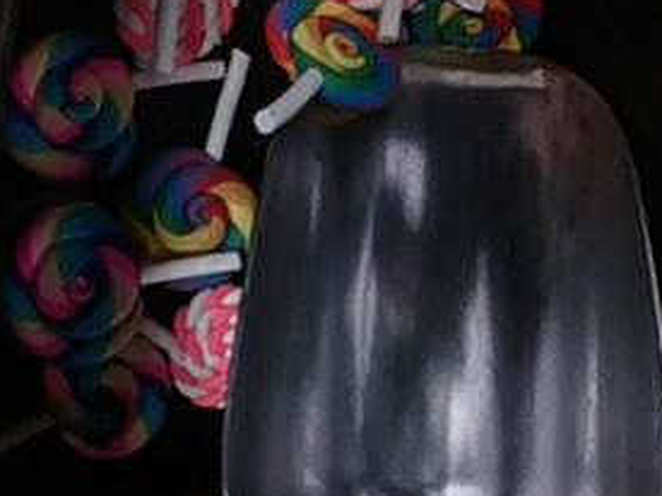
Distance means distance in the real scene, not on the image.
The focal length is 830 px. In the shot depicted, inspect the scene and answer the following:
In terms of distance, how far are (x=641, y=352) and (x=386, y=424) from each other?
0.035m

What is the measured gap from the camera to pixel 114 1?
0.438 feet

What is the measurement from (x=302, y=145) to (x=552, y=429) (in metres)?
0.056

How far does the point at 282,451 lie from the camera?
3.91 inches

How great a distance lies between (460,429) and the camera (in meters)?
0.103

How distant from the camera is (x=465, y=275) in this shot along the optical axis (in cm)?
11.4

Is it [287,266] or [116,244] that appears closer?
[287,266]

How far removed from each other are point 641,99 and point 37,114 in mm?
101

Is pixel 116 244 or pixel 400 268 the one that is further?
pixel 116 244

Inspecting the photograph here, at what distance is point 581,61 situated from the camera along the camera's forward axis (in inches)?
5.78

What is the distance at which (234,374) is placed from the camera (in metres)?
0.104

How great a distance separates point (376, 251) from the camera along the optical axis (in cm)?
11.6

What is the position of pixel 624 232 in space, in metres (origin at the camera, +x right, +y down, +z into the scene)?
(0.042, -0.003, 0.113)

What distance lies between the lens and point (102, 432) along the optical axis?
14.1 centimetres

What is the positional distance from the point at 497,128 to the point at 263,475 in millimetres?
63

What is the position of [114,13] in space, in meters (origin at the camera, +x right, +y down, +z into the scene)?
(-0.037, -0.040, 0.135)

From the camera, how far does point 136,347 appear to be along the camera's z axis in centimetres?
14.2

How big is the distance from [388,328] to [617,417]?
0.032 meters

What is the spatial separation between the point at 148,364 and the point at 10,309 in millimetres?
27

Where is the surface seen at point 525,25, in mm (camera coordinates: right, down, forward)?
(37, -43, 152)
